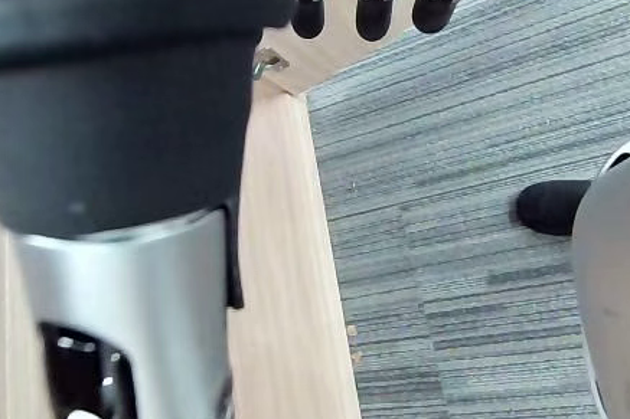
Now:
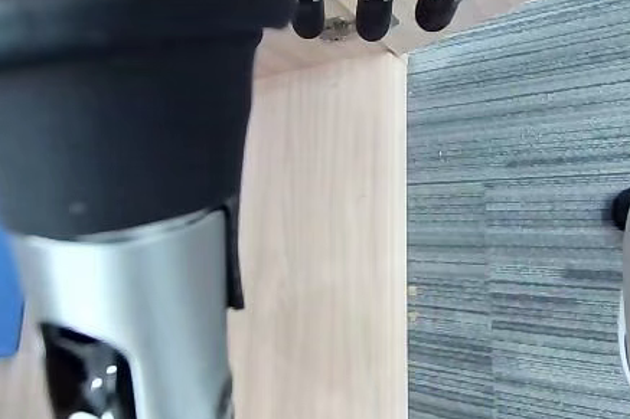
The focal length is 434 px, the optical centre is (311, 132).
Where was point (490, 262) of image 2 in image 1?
[420, 284]
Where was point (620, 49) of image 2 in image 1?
[492, 63]
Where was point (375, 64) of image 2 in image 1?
[274, 106]
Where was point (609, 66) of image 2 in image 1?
[486, 80]
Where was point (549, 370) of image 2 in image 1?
[495, 380]
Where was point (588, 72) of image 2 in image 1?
[470, 88]
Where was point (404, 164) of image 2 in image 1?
[321, 202]
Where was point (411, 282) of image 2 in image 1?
[349, 322]
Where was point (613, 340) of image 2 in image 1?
[545, 336]
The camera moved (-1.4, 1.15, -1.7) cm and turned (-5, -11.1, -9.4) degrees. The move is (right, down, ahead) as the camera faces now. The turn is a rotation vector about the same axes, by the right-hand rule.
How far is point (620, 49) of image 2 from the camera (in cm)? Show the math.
Same point in image 1: (492, 63)
Lens distortion: small
Without the rotation = (492, 63) rotated by (5, 11.1, 9.4) degrees = (618, 56)
Parallax in y = 56 - 49 = 7 px, too small to triangulate
Depth ≈ 56.7 cm
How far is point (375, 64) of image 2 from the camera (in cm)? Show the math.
Same point in image 1: (274, 106)
Lens distortion: small
Without the rotation = (274, 106) rotated by (5, 11.1, 9.4) degrees = (366, 69)
Parallax in x = 366 - 375 = -9 px, too small to triangulate
Depth ≈ 69.0 cm
